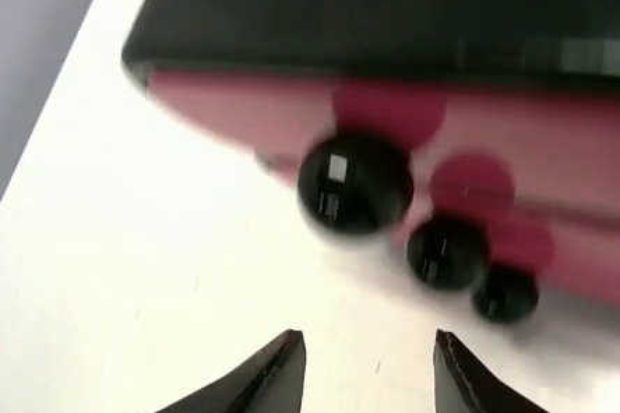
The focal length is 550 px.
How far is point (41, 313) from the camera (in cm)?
50.0
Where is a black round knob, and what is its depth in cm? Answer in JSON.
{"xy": [355, 179], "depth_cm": 13.3}
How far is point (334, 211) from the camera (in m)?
0.136
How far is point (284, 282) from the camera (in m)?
0.355
